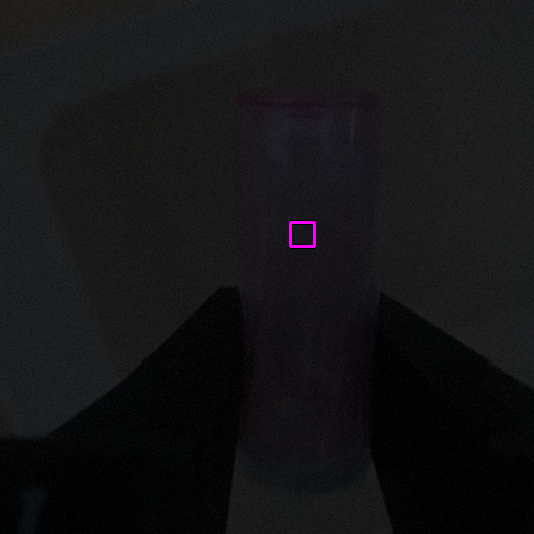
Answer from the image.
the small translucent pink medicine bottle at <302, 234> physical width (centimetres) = 2.2
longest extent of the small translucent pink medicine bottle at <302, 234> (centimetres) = 6.1
